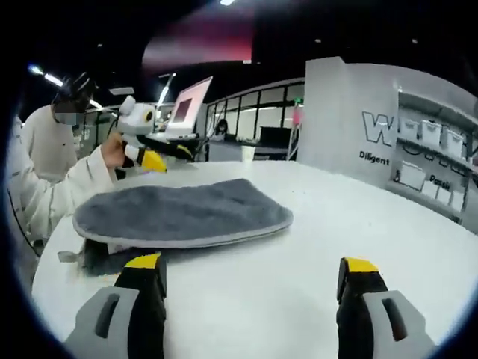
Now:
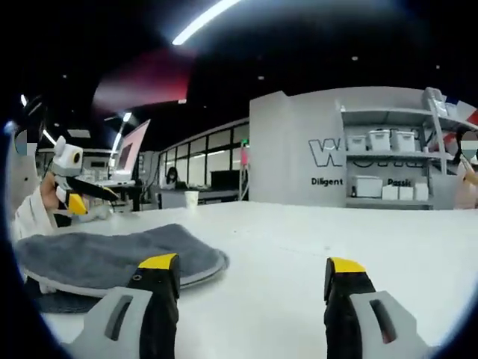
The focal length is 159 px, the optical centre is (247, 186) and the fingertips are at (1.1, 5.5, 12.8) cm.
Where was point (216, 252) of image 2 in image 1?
[284, 209]
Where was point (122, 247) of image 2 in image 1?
[196, 199]
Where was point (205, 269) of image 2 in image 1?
[277, 223]
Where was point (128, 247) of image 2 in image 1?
[202, 199]
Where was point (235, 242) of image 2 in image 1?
[294, 203]
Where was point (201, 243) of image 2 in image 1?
[269, 199]
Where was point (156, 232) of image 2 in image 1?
[226, 186]
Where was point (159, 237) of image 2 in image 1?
[230, 190]
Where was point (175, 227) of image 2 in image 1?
[244, 182]
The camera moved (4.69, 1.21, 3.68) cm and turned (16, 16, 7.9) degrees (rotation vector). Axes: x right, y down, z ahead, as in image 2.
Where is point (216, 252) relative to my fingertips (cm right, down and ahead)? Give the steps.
Match in image 1: (284, 209)
Lens distortion: too large to triangulate
Depth ≈ 21.3 cm
Right of the camera ≈ -4.6 cm
Down from the camera ≈ 9.6 cm
From the fingertips = (right, down, depth) - fingertips = (-4.6, 9.6, 21.3) - (1.1, 5.5, 12.8) = (-5.7, 4.1, 8.5) cm
Would the fingertips close on that exact spot? no
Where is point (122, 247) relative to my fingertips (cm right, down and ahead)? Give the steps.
Match in image 1: (196, 199)
Lens distortion: too large to triangulate
Depth ≈ 17.6 cm
Right of the camera ≈ -19.5 cm
Down from the camera ≈ 9.4 cm
From the fingertips = (right, down, depth) - fingertips = (-19.5, 9.4, 17.6) - (1.1, 5.5, 12.8) = (-20.6, 3.9, 4.8) cm
Would the fingertips close on that exact spot? no
